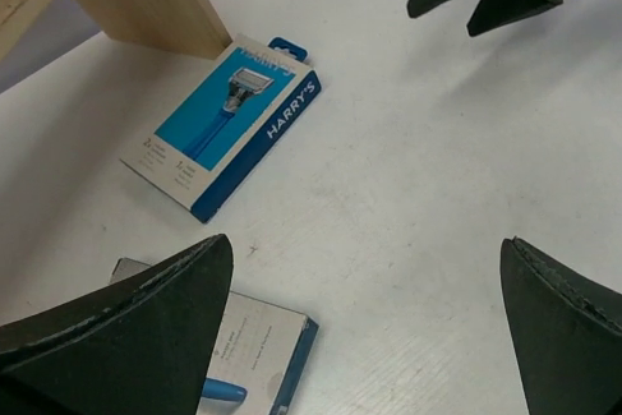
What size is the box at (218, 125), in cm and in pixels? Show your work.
Physical size ≈ 21.0 cm
Opposite edges: (162, 191), (290, 43)
Size in the image = √((290 - 162)² + (191 - 43)²) = 196 px
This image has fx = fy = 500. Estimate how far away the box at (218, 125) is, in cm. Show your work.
Depth = focal length · physical size / size in the image = 500 · 21.0 / 196 = 53.6 cm
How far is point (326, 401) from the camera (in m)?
0.396
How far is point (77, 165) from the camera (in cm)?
55.2
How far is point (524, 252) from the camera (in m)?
0.127
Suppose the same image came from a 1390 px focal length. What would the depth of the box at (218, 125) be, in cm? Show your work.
Depth = focal length · physical size / size in the image = 1390 · 21.0 / 196 = 148.9 cm
